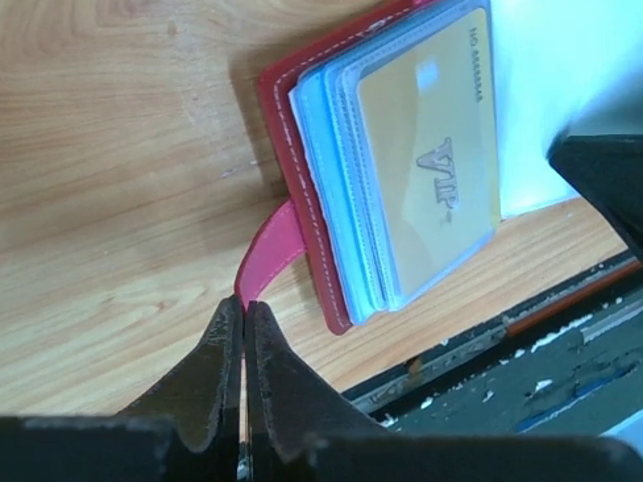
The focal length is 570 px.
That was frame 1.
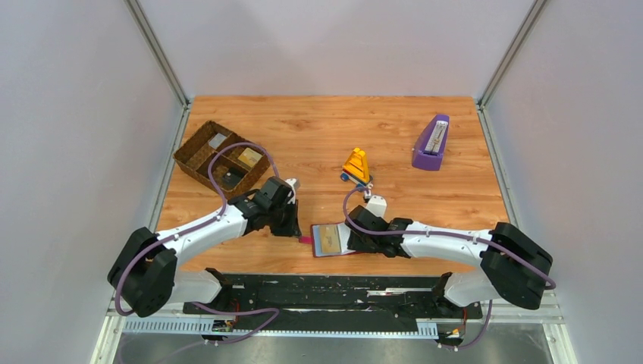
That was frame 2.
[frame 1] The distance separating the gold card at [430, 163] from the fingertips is 8.3 cm.
